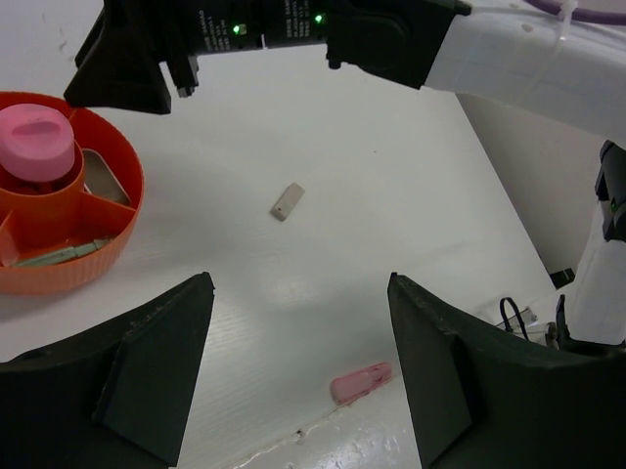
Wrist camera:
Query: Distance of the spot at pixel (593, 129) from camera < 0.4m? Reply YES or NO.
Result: YES
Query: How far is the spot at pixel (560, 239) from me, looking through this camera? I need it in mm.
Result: roughly 822mm
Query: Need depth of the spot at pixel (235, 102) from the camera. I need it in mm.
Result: roughly 515mm
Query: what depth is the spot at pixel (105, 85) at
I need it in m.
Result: roughly 0.273m
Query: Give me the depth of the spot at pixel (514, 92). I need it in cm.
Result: roughly 25.1cm
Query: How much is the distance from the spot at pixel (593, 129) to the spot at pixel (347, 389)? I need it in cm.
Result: roughly 33.2cm
